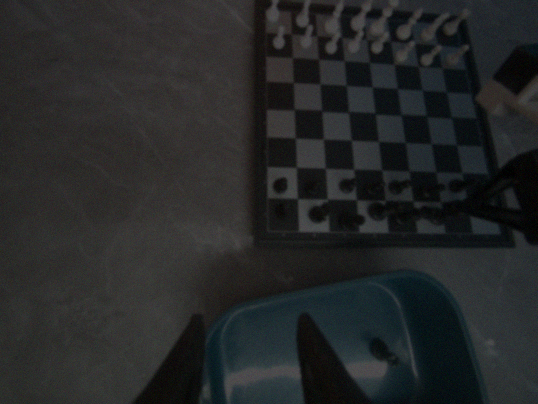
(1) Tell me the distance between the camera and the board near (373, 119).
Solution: 30.2 centimeters
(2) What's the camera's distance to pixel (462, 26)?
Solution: 35.4 centimeters
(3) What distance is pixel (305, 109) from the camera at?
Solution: 29.1 centimeters
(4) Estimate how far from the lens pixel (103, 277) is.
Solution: 24.0 centimeters
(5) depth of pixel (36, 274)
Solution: 23.0 centimeters
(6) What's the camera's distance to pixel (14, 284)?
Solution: 22.5 centimeters
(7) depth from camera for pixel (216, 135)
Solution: 28.9 centimeters
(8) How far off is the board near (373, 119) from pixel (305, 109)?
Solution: 9.1 centimeters
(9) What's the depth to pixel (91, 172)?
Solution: 25.7 centimeters
